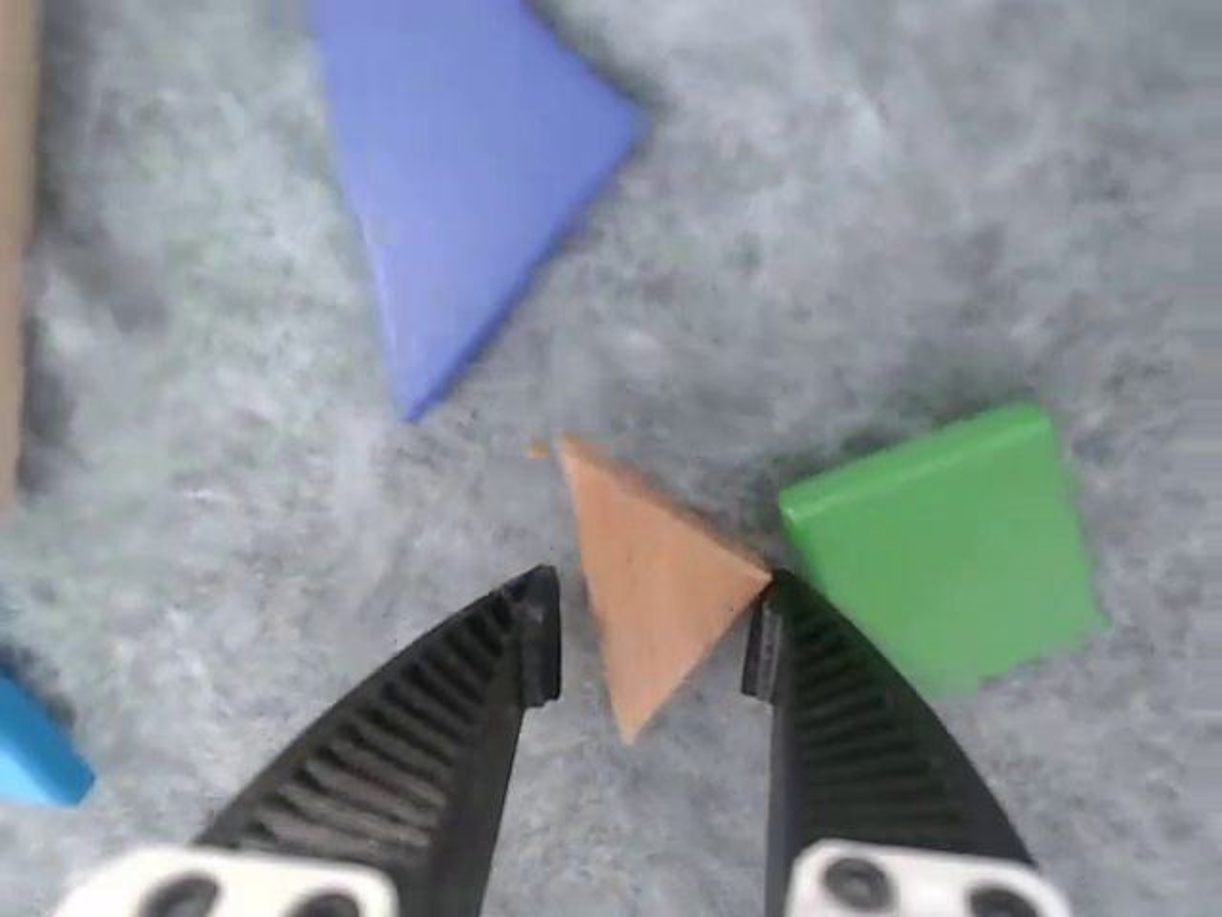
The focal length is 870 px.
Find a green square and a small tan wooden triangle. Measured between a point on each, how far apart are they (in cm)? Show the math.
Green square: pixel (944, 539), depth: about 11.8 cm
Small tan wooden triangle: pixel (646, 631), depth: about 12.4 cm
Offset across the image: about 4.2 cm
Depth offset = 12.4 - 11.8 = 0.6 cm
Total distance = sqrt(offset across the image^2 + depth offset^2) = sqrt(4.2^2 + 0.6^2) = 4.2 cm
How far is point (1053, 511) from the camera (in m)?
0.117
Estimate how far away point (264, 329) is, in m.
0.113
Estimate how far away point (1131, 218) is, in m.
0.111
